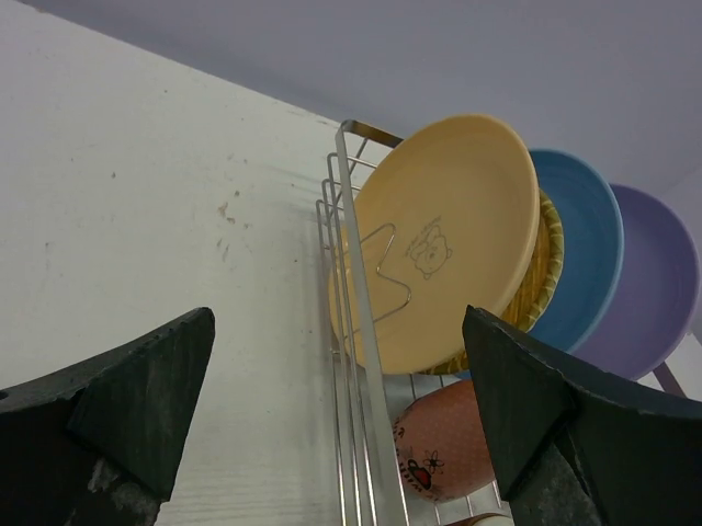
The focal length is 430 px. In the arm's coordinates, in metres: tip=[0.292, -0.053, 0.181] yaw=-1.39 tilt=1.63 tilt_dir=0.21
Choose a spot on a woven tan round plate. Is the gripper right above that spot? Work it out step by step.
Woven tan round plate: pixel (530, 301)
Where the gripper would land: (217, 487)
Error right in the image ≈ 0.149 m
Error up in the image ≈ 0.092 m
Image right, in the arm's axes = (cos(yaw), sin(yaw)) = (cos(-1.39), sin(-1.39)) = (0.180, -0.984)
Image up, in the arm's axes = (-sin(yaw), cos(yaw)) = (0.984, 0.180)
Move = error right × image right + error up × image up = 0.149 × (0.180, -0.984) + 0.092 × (0.984, 0.180) = (0.117, -0.130) m
Target = tip + move = (0.292, -0.053) + (0.117, -0.130) = (0.409, -0.183) m
Length of the move = √(0.117² + (-0.130)²) = 0.175 m
Lined up (within 0.02 m)? 0.175 ≥ 0.02, so no
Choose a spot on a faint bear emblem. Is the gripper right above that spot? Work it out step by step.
Faint bear emblem: pixel (430, 254)
Where the gripper would land: (217, 487)
Error right in the image ≈ 0.099 m
Error up in the image ≈ 0.141 m
Image right, in the arm's axes = (cos(yaw), sin(yaw)) = (cos(-1.39), sin(-1.39)) = (0.180, -0.984)
Image up, in the arm's axes = (-sin(yaw), cos(yaw)) = (0.984, 0.180)
Move = error right × image right + error up × image up = 0.099 × (0.180, -0.984) + 0.141 × (0.984, 0.180) = (0.157, -0.072) m
Target = tip + move = (0.292, -0.053) + (0.157, -0.072) = (0.449, -0.125) m
Length of the move = √(0.157² + (-0.072)²) = 0.173 m
Lined up (within 0.02 m)? 0.173 ≥ 0.02, so no
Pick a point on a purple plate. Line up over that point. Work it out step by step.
Purple plate: pixel (644, 323)
Where the gripper would land: (217, 487)
Error right in the image ≈ 0.279 m
Error up in the image ≈ 0.117 m
Image right, in the arm's axes = (cos(yaw), sin(yaw)) = (cos(-1.39), sin(-1.39)) = (0.180, -0.984)
Image up, in the arm's axes = (-sin(yaw), cos(yaw)) = (0.984, 0.180)
Move = error right × image right + error up × image up = 0.279 × (0.180, -0.984) + 0.117 × (0.984, 0.180) = (0.165, -0.253) m
Target = tip + move = (0.292, -0.053) + (0.165, -0.253) = (0.457, -0.306) m
Length of the move = √(0.165² + (-0.253)²) = 0.302 m
Lined up to begin with (within 0.02 m)? 0.302 ≥ 0.02, so no
